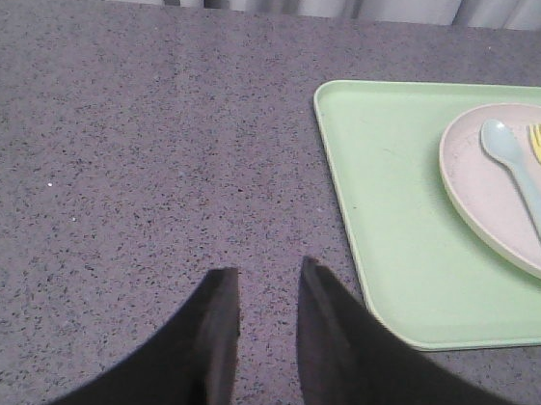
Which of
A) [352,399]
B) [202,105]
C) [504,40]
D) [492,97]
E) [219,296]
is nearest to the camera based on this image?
[352,399]

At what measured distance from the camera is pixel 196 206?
0.351 metres

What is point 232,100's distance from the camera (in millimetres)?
436

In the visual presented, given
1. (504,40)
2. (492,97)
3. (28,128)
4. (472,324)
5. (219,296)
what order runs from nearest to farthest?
(219,296) < (472,324) < (28,128) < (492,97) < (504,40)

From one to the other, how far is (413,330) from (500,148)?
0.204 meters

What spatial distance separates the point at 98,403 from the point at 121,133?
13.86 inches

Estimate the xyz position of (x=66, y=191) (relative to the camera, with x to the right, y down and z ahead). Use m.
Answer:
(-0.149, -0.008, 0.345)

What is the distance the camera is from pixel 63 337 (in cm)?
27.8

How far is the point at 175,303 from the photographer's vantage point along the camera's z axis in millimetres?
300

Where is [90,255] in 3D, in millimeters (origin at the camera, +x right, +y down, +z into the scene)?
(-119, 35, 314)

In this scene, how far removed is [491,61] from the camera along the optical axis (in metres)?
0.541

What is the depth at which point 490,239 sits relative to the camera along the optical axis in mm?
336

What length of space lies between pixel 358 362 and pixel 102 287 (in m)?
0.258

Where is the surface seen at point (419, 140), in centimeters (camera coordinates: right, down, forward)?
(13.5, -5.7, 43.1)

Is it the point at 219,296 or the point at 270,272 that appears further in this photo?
the point at 270,272

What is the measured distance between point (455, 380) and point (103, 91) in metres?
0.411

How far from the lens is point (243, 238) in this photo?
0.339m

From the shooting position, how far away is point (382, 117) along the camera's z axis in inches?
17.54

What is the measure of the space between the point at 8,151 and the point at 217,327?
0.335 metres

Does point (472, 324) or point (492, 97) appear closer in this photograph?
point (472, 324)

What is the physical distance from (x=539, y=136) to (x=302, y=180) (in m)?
0.233

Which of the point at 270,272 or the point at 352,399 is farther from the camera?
the point at 270,272

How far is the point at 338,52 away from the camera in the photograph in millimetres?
512
